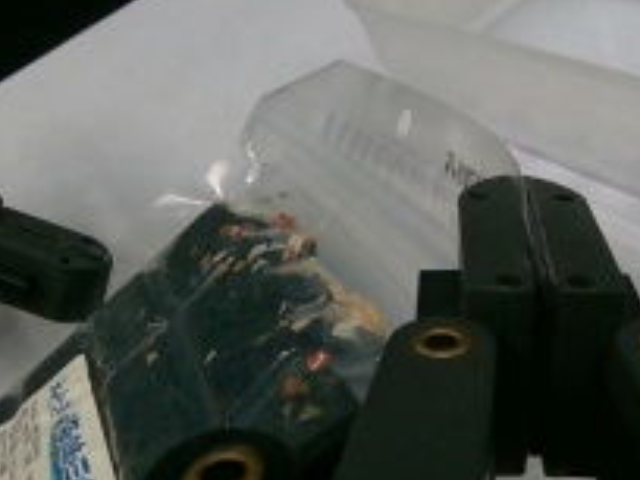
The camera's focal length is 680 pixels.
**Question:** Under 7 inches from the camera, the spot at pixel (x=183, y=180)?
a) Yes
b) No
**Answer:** b) No

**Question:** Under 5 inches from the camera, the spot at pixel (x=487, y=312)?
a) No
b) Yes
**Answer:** b) Yes

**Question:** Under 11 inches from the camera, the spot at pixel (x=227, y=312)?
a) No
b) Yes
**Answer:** b) Yes

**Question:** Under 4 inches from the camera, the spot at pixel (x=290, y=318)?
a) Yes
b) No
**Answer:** b) No

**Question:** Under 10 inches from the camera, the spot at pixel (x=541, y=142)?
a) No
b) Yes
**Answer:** b) Yes

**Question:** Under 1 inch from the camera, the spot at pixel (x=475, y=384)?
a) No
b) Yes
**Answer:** a) No

